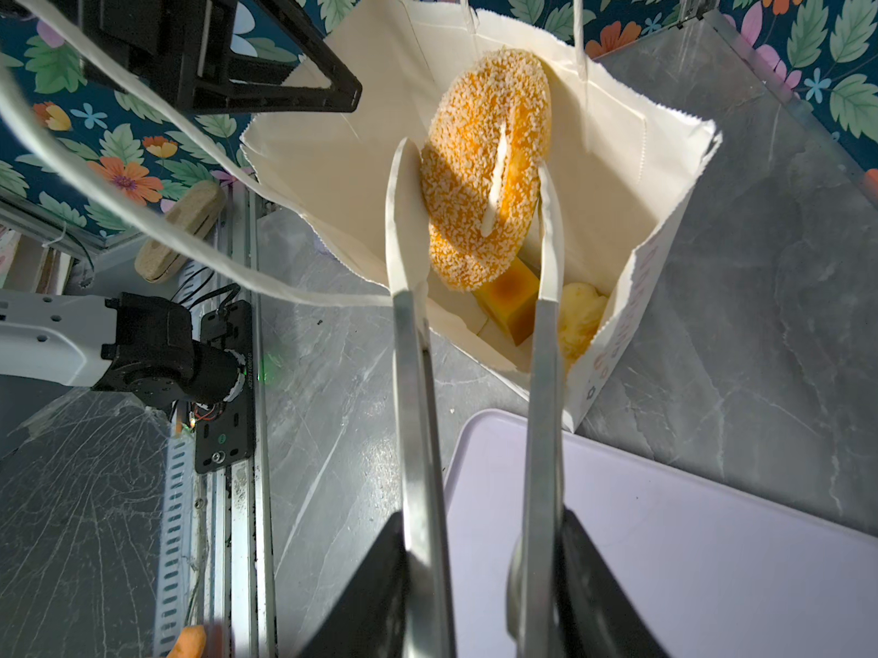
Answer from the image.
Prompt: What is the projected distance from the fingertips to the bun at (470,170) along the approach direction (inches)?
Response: Still 4.1 inches.

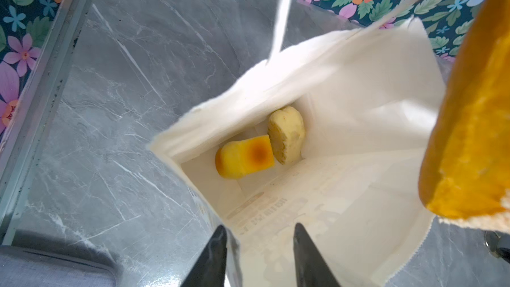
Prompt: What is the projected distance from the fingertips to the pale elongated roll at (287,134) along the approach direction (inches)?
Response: Still 7.5 inches.

